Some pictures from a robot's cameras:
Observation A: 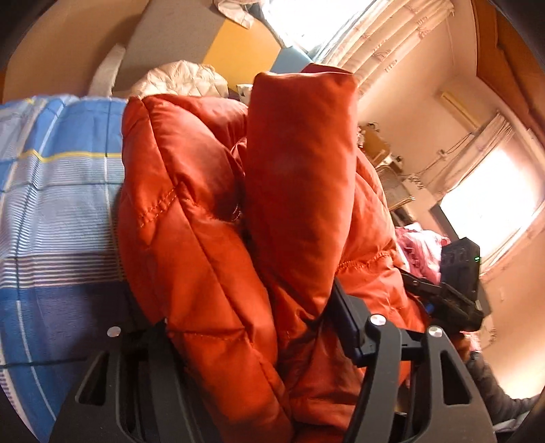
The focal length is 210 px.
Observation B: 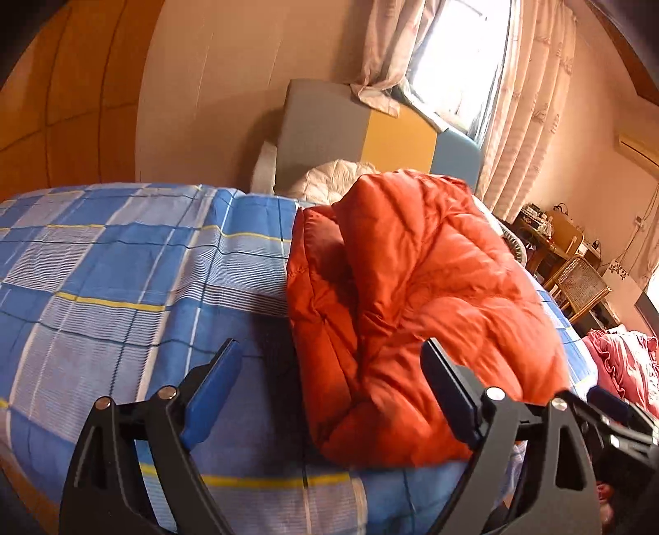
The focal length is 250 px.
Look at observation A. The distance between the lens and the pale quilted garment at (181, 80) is 0.558 m.
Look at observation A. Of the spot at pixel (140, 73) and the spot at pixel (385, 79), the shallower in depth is the spot at pixel (140, 73).
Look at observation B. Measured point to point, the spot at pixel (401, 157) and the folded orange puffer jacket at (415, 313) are 1.133 m apart.
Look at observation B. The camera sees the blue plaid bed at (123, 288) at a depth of 0.208 m.
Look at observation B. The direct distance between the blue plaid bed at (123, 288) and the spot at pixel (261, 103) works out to 1.275 m.
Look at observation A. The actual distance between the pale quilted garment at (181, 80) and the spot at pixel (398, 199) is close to 1.504 m.
